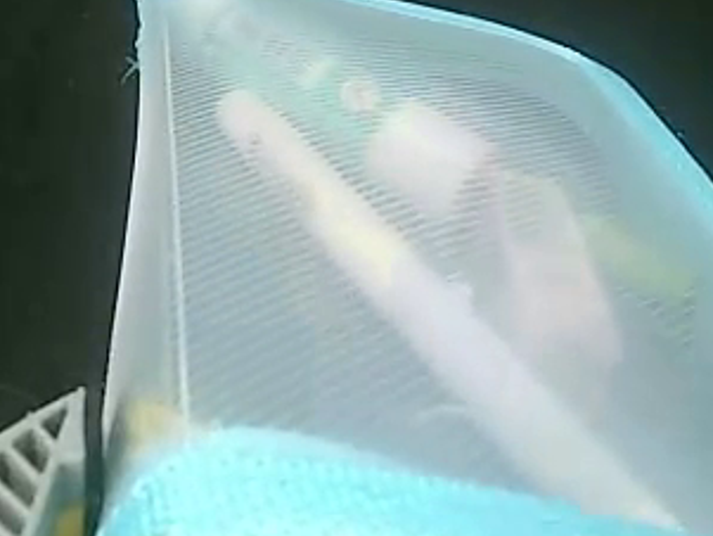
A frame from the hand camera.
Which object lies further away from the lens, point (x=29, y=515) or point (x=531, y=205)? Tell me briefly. Point (x=531, y=205) is further away.
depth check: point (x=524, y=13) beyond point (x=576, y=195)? yes
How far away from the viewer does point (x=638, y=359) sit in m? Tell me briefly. I'd say 0.232 m.
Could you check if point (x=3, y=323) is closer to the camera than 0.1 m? no
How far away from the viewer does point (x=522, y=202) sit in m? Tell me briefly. Estimated at 0.249 m.
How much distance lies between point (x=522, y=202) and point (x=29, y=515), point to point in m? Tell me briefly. Close to 0.162 m.
